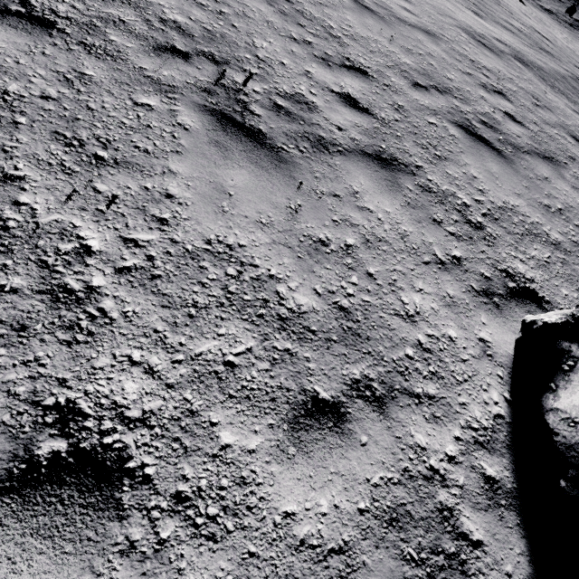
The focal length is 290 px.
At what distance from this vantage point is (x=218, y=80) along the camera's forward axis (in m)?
3.34

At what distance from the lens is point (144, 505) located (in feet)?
4.65

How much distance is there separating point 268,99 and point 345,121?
103cm

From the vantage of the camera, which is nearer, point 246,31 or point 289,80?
point 289,80

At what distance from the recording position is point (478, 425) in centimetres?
221

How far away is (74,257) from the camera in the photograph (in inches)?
74.8

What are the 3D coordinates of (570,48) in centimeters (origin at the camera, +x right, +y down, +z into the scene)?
(1592, -1366, 1641)

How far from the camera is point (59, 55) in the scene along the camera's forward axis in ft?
8.97

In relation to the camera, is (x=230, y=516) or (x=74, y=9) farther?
(x=74, y=9)

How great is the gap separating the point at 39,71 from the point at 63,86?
0.25 m

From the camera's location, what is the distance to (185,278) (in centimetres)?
208

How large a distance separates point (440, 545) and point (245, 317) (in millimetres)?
1833

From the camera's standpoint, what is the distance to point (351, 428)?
191 centimetres

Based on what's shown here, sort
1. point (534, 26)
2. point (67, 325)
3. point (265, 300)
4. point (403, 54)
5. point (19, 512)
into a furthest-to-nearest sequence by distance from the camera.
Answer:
1. point (534, 26)
2. point (403, 54)
3. point (265, 300)
4. point (67, 325)
5. point (19, 512)

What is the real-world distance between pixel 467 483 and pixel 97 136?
152 inches

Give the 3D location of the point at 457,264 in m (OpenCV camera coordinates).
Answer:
(1.79, -0.27, 3.09)

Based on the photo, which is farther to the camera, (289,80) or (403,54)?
(403,54)

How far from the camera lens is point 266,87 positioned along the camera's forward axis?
3576mm

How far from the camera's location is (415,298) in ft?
8.75

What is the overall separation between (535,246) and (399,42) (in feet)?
16.4

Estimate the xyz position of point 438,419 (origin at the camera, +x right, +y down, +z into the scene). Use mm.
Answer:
(1096, 956, 2133)

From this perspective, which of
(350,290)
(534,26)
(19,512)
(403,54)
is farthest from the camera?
(534,26)

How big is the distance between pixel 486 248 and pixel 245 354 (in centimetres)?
312
